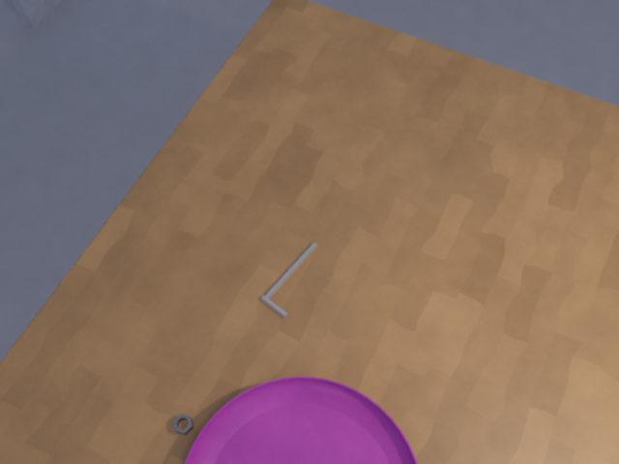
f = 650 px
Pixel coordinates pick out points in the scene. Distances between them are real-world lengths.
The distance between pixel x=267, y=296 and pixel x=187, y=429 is 15 cm.
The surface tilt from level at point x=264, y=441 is 0 degrees.
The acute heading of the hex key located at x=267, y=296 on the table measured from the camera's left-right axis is 51 degrees.
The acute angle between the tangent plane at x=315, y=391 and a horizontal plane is 34 degrees.
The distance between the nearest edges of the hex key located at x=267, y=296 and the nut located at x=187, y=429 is 13 cm.
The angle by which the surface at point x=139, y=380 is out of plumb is 90 degrees.
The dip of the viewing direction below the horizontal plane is 61 degrees.
